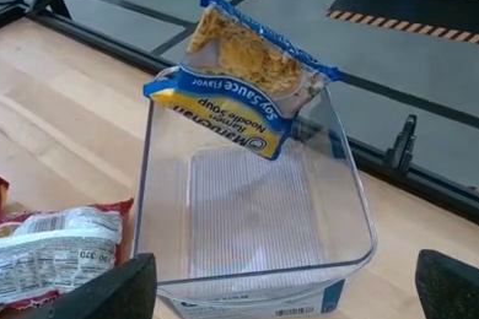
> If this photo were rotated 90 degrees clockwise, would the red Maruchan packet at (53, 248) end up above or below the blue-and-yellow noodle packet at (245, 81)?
above
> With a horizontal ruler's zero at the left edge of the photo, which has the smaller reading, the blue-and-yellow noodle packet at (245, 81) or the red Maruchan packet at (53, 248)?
the red Maruchan packet
